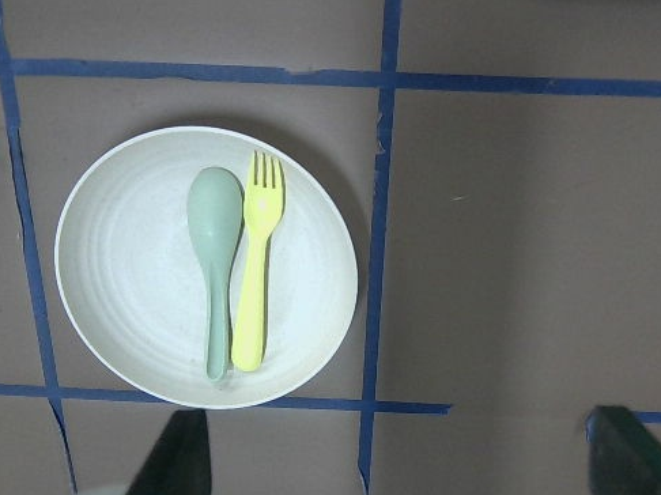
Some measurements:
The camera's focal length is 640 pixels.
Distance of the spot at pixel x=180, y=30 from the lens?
Depth: 15.5 in.
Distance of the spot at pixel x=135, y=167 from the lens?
Depth: 16.6 in.
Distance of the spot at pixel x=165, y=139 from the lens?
Depth: 15.9 in.
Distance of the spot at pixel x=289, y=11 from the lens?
Depth: 15.2 in.
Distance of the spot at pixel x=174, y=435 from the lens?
Depth: 5.1 in.
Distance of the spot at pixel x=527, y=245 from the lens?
Depth: 16.8 in.
